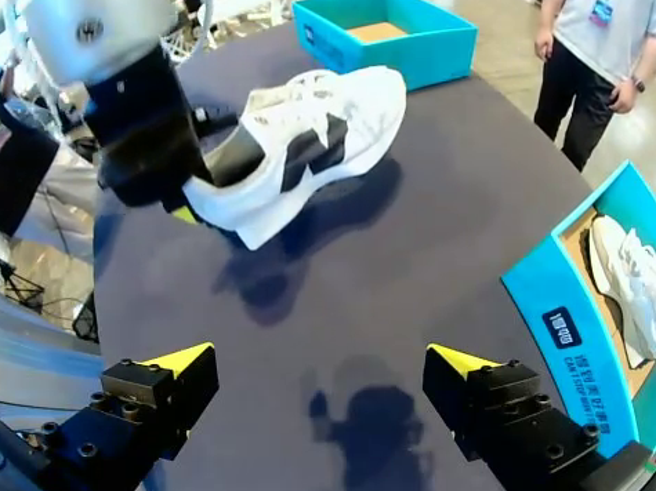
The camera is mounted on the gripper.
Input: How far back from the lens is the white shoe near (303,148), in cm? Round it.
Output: Around 27 centimetres
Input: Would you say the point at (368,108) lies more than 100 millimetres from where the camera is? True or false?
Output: True
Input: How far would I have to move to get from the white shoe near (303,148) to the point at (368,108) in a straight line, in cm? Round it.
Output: Around 9 centimetres
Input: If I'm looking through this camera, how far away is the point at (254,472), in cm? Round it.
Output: Around 29 centimetres
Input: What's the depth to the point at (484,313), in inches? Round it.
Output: Around 14 inches
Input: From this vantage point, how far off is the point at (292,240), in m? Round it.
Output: Around 0.43 metres
